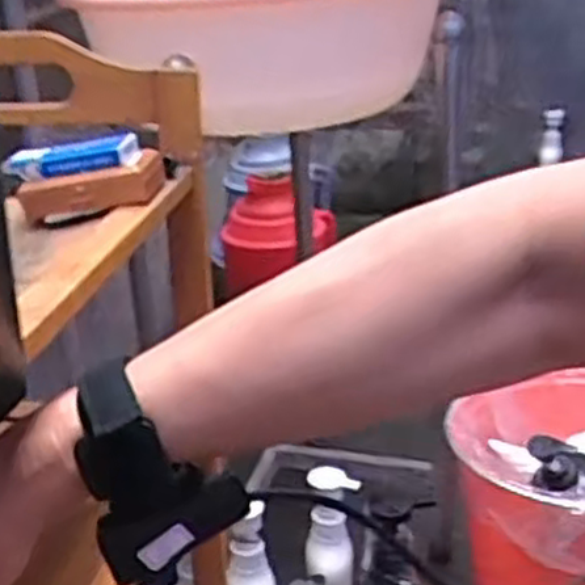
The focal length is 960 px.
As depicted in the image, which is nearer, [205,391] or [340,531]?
[205,391]

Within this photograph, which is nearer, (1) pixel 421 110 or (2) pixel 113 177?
(2) pixel 113 177

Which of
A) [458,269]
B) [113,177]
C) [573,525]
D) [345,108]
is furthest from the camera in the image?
[345,108]

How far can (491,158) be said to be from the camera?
2439mm

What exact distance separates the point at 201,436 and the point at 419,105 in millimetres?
673

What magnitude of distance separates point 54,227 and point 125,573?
209mm

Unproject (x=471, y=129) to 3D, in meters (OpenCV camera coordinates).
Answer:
(0.418, -0.384, 2.342)

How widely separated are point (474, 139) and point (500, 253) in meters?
2.05

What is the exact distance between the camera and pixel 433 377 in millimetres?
379

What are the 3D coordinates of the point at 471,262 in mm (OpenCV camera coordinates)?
(65, -10, 360)

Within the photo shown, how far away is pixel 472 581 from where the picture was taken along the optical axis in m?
1.12

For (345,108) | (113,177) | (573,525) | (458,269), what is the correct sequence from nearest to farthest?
(458,269)
(113,177)
(573,525)
(345,108)

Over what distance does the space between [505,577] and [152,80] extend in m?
0.71

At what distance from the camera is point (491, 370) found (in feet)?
1.24

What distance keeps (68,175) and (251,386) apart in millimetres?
218

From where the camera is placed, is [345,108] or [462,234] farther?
[345,108]

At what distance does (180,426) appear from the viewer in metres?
0.39

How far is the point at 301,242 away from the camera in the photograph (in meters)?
1.48

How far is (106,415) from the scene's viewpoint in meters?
0.38

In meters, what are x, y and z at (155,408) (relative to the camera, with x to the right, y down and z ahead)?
(-0.056, 0.047, 0.384)

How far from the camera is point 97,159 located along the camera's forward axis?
0.53m

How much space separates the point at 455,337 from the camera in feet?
1.21

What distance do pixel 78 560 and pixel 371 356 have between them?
232mm
